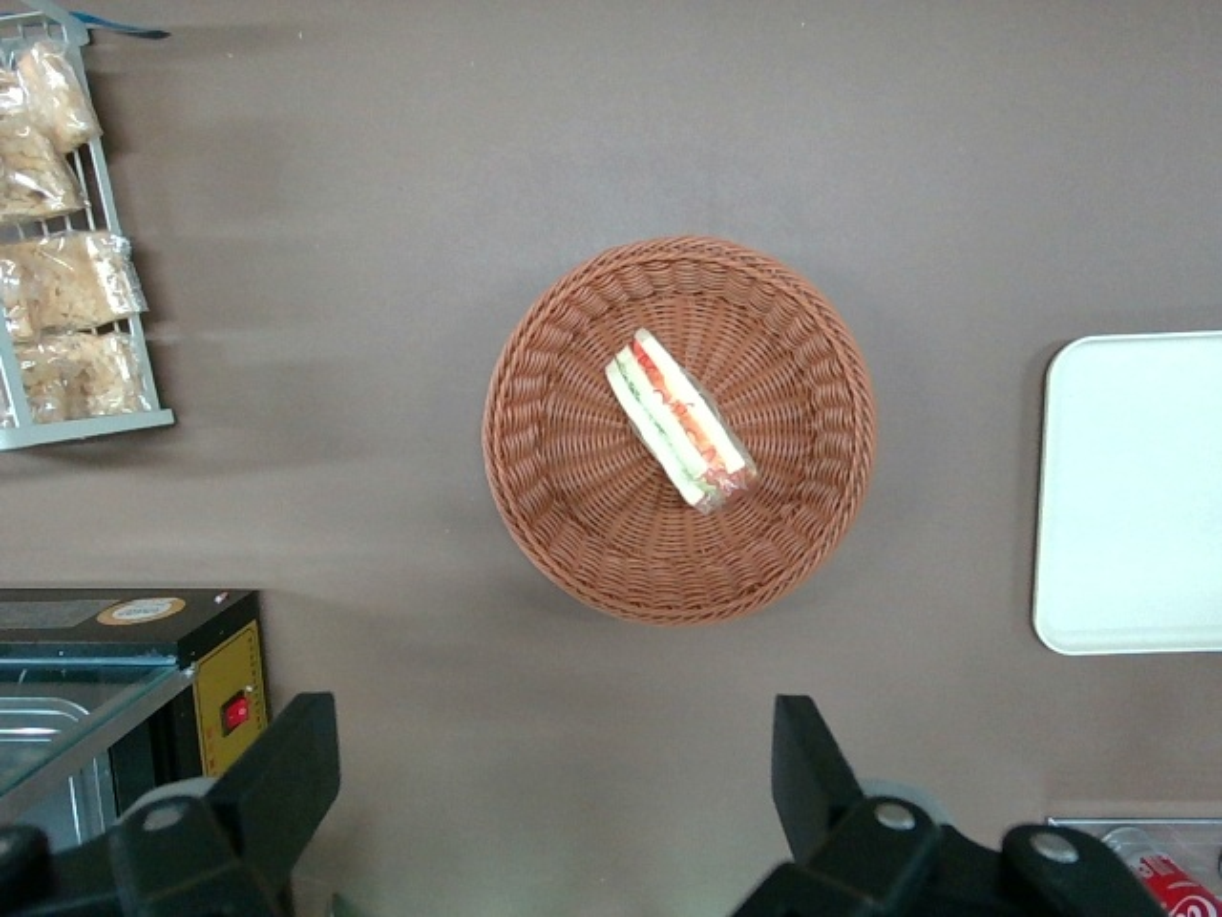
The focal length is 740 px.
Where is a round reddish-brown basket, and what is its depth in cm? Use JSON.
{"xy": [527, 421], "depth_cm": 58.9}
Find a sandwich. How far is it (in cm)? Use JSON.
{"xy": [678, 421], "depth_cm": 51.2}
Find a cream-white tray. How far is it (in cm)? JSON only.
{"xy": [1138, 495], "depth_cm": 60.1}
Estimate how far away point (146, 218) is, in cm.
59.6
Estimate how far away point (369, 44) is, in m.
0.569
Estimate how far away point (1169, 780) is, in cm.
64.2
